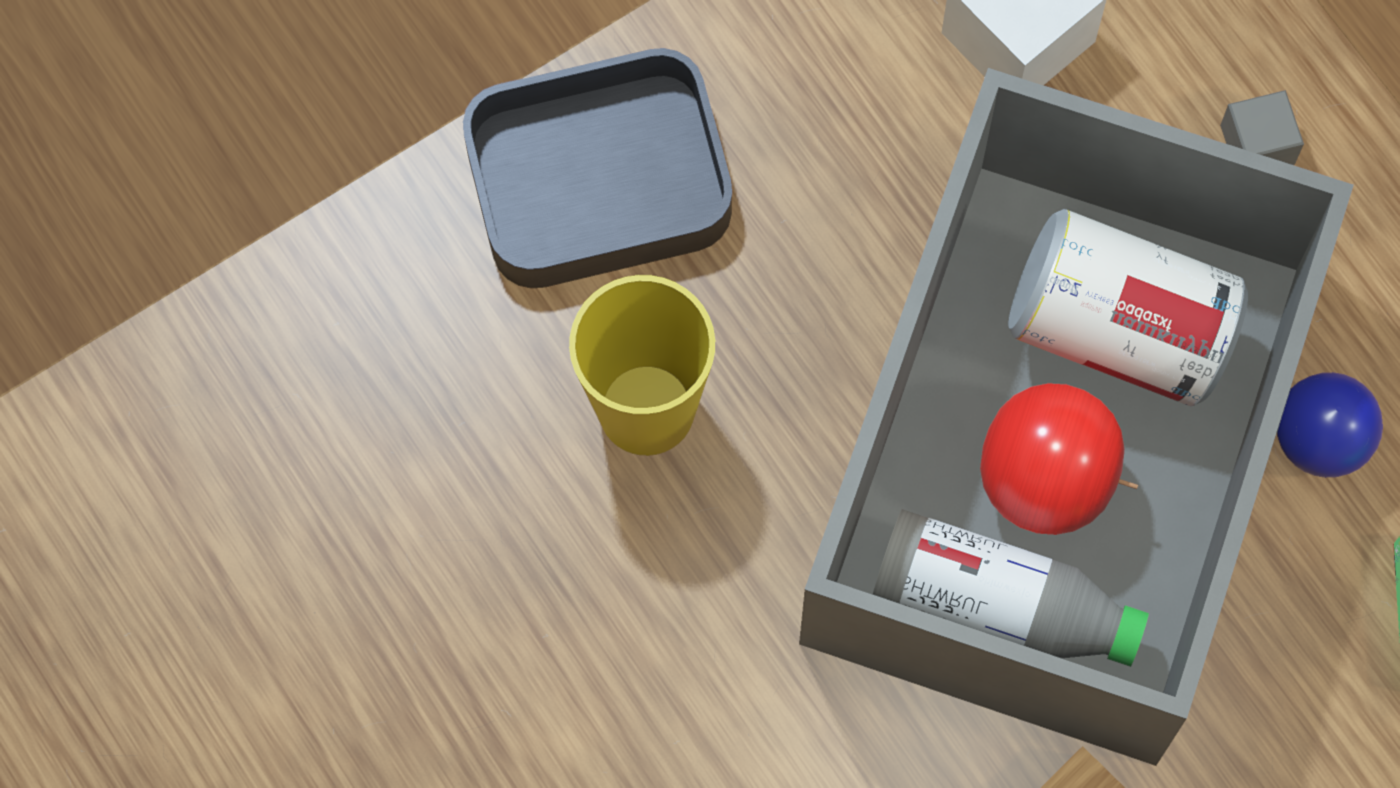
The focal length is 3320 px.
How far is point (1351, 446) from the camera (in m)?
1.759
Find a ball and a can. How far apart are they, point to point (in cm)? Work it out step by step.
Ball: at (1330, 425), depth ≈ 175.6 cm
Can: at (1128, 308), depth ≈ 173.8 cm
Difference in the image plane ≈ 12.5 cm
Depth difference = 175.6 − 173.8 = 1.8 cm
Distance = √(difference in the image plane² + depth difference²) = √(12.5² + 1.8²) = 12.6 cm
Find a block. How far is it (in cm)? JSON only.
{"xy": [1264, 127], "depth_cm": 183.1}
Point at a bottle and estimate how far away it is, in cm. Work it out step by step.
Location: (1004, 592)
Edges: (886, 551), (1141, 637)
Apparent size = √((1141 − 886)² + (637 − 551)²) = 269 px
Physical size ≈ 14.1 cm
Distance = focal length × physical size / apparent size = 3320 × 14.1 / 269 = 174.0 cm
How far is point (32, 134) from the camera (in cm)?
260.6
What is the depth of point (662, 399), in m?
1.816
